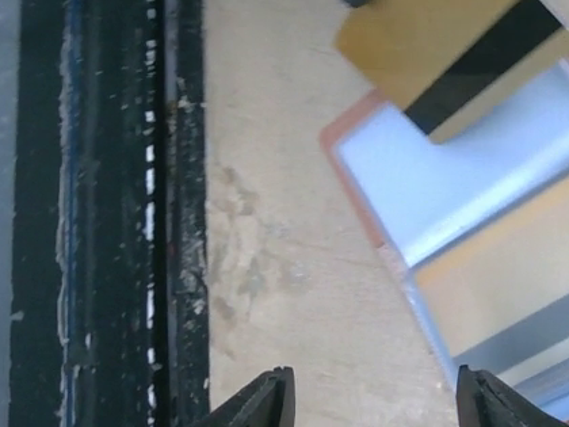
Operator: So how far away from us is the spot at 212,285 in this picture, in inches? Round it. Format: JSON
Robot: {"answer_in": 12}
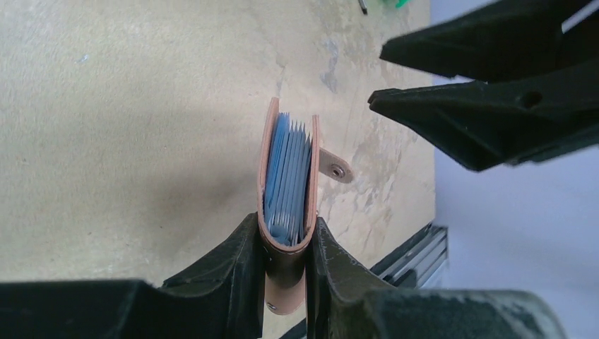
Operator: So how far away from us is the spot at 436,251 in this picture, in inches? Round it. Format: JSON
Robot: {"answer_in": 25}
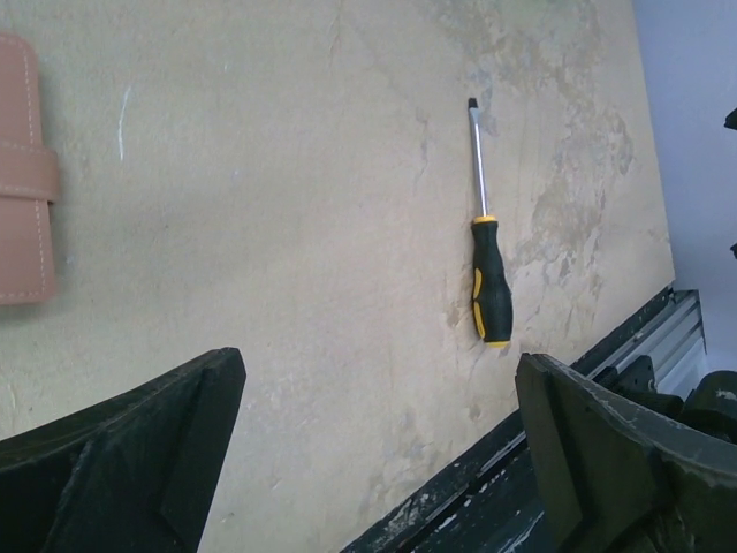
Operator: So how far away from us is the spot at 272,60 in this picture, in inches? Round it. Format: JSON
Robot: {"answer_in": 12}
